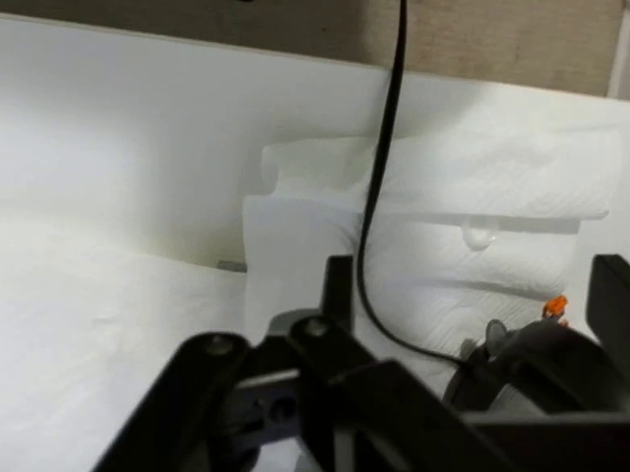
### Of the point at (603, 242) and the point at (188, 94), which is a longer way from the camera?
The point at (603, 242) is deeper.

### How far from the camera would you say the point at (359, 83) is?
Close to 36.8 centimetres.

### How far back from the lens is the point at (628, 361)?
It's 13.7 centimetres away.

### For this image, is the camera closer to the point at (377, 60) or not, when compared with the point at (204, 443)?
no

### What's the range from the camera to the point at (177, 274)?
Somewhere near 34.7 centimetres.

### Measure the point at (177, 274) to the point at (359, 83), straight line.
approx 16.1 centimetres

